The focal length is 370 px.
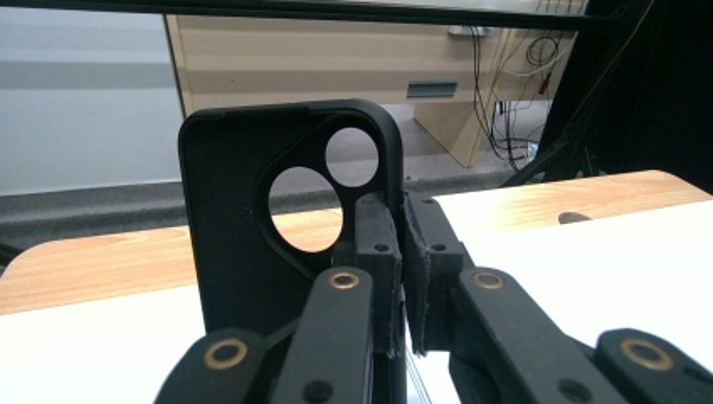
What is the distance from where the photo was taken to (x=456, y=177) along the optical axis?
1.68 metres

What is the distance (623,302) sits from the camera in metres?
0.30

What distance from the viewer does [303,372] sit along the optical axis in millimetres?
50

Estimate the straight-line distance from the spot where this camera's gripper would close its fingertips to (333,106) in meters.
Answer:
0.04

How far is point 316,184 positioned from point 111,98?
0.77 metres

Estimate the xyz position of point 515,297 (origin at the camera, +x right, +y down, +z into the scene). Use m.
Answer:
(0.029, 0.017, 0.066)

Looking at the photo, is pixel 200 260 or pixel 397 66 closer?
pixel 200 260

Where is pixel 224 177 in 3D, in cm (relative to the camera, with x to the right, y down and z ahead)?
(-5.4, -1.0, 14.7)

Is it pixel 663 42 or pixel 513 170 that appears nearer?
pixel 663 42

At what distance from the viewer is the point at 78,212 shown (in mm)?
1254

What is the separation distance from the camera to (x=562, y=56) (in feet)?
4.88

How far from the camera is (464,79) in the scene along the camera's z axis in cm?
145.7

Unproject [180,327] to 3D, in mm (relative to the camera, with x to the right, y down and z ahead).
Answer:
(-120, 85, 246)

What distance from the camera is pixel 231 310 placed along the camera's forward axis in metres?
0.17

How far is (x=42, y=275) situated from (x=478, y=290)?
35.5 cm

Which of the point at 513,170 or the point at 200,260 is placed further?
the point at 513,170

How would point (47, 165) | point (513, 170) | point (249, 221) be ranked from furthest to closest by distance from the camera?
point (513, 170) → point (47, 165) → point (249, 221)

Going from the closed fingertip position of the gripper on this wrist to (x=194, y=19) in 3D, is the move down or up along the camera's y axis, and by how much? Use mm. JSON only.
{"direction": "up", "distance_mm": 540}

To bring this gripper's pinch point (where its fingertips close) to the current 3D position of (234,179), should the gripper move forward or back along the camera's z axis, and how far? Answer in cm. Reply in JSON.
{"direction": "forward", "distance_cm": 3.4}

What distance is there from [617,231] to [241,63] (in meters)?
1.14

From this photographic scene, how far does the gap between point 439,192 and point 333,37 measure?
757 millimetres

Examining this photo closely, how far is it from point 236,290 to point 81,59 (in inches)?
47.42

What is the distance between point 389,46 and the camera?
129.0cm

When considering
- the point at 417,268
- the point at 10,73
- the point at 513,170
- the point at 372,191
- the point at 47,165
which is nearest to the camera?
the point at 417,268

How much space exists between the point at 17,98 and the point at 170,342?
4.007 feet

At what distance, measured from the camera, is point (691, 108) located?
1.18m

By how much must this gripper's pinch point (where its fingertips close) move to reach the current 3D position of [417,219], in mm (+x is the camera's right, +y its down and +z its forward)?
(6, -3, -20)
